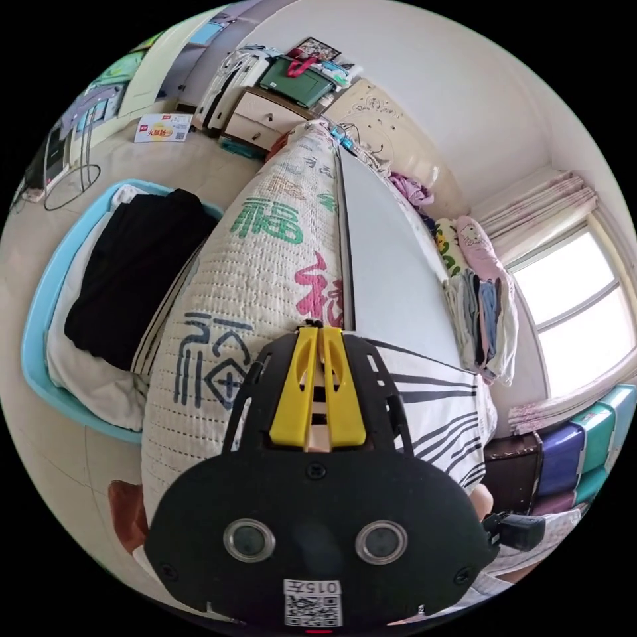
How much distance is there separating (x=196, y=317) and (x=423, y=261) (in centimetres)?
90.7

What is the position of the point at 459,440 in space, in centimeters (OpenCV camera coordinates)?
(36.9, 30.8, 35.3)

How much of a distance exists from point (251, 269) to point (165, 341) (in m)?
0.130

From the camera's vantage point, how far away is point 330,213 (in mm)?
407

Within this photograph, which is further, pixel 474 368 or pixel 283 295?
pixel 474 368

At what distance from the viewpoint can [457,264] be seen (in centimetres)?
150.1

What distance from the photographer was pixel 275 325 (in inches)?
8.04

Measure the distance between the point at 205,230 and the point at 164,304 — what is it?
268 millimetres

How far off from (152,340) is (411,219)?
169.0cm

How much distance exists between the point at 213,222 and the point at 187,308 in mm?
485

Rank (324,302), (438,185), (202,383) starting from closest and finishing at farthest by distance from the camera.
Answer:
(202,383)
(324,302)
(438,185)

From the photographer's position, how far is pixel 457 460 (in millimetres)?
322

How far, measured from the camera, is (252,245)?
0.760ft

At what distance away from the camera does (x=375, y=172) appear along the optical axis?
4.389ft

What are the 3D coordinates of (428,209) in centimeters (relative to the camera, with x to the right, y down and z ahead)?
(156.5, -166.4, 213.0)

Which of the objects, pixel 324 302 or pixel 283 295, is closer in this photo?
pixel 283 295

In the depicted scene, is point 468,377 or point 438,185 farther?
point 438,185

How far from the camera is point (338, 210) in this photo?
0.439 m

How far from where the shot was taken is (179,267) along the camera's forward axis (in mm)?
398

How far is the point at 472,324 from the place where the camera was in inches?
29.82

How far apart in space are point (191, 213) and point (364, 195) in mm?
619

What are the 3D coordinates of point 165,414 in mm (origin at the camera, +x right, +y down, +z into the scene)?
(-140, 81, 122)

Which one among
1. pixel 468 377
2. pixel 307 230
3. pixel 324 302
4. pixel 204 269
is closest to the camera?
pixel 204 269
